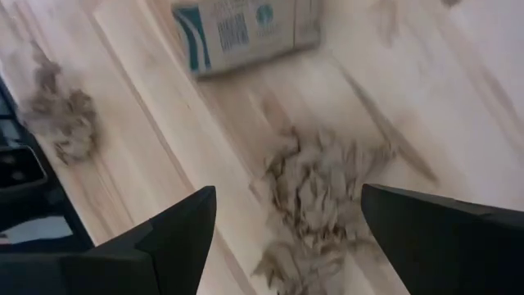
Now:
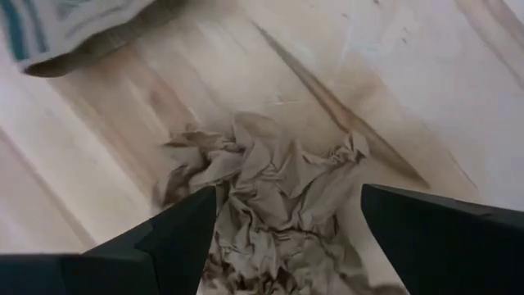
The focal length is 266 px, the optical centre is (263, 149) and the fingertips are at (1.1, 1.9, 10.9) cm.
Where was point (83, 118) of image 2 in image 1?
[210, 110]
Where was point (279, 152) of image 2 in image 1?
[346, 151]
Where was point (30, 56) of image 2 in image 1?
[200, 69]
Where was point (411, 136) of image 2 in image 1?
[429, 147]
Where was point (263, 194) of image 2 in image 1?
[334, 176]
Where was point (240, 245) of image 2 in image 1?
[317, 207]
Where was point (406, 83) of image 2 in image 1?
[431, 115]
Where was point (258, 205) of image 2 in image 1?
[331, 183]
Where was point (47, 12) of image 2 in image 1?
[215, 46]
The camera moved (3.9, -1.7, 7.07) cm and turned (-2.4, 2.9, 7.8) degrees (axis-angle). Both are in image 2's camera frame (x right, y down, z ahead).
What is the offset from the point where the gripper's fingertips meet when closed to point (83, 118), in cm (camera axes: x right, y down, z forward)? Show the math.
Same point in image 1: (210, 110)
Lens distortion: small
Corrected for the turn = (210, 110) rotated by (2.4, -2.9, -7.8) degrees = (190, 107)
Parallax in x = 190 - 83 = 107 px
Pixels from centre = 190 - 263 = -73 px
Depth = (focal length * move right - pixels from centre * move ahead) / parallax = (266 * 3.9 - (-73) * 7.07) / 107 = (1037.4 - (-516.11)) / 107 = 1553.51 / 107 = 14.5 cm
Right of the camera = (x - centre x) * depth / focal length = (83 - 263) * 14.5 / 266 = -9.8 cm
Down from the camera = (y - centre y) * depth / focal length = (118 - 149) * 14.5 / 266 = -1.7 cm
From the fingertips = (right, down, depth) - fingertips = (-9.8, -1.7, 14.5) - (1.1, 1.9, 10.9) = (-10.9, -3.6, 3.6) cm
Between the fingers? no
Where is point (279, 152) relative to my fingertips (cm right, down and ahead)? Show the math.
Same point in image 1: (346, 151)
Lens distortion: small
Corrected for the turn = (346, 151) rotated by (2.4, -2.9, -7.8) degrees = (330, 130)
Parallax in x = 330 - 279 = 51 px
Pixels from centre = 330 - 263 = 67 px
Depth = (focal length * move right - pixels from centre * move ahead) / parallax = (266 * 3.9 - 67 * 7.07) / 51 = (1037.4 - 473.69) / 51 = 563.71 / 51 = 11.1 cm
Right of the camera = (x - centre x) * depth / focal length = (279 - 263) * 11.1 / 266 = 0.7 cm
Down from the camera = (y - centre y) * depth / focal length = (152 - 149) * 11.1 / 266 = 0.1 cm
From the fingertips = (right, down, depth) - fingertips = (0.7, 0.1, 11.1) - (1.1, 1.9, 10.9) = (-0.4, -1.8, 0.2) cm
Between the fingers? maybe
